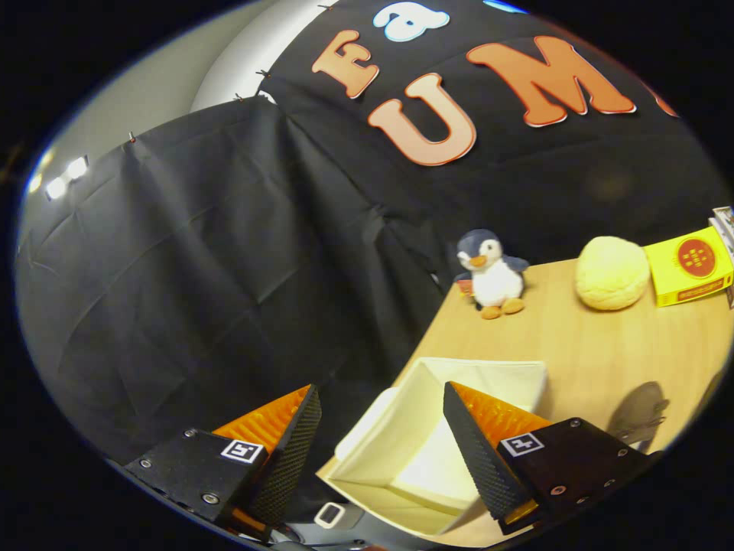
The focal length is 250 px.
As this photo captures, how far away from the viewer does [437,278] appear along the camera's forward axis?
1060 mm

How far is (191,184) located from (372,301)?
0.884 meters

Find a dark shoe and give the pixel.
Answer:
(640, 417)

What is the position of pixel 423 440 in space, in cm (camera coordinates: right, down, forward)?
(9.0, 30.8, 31.8)

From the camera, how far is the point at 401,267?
3.394ft

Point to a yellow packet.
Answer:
[690, 265]

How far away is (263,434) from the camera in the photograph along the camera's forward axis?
0.259 feet

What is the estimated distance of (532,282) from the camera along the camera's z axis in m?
0.558

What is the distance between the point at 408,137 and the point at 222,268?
2.505 ft

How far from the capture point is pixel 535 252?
26.42 inches

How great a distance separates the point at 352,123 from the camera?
0.781 m

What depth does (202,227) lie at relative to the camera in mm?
683

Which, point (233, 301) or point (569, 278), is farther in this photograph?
point (233, 301)

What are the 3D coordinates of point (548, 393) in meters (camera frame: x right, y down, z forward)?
(0.301, 0.223, 0.291)

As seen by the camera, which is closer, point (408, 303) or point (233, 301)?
point (233, 301)

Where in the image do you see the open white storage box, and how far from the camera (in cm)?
(417, 451), 30.4 cm

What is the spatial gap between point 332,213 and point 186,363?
31.18 inches

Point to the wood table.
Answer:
(593, 352)

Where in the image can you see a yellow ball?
(611, 272)

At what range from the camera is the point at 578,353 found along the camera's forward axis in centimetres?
31.2

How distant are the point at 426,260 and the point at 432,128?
0.600 metres

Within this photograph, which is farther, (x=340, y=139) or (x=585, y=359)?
(x=340, y=139)

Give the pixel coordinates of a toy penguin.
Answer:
(492, 273)
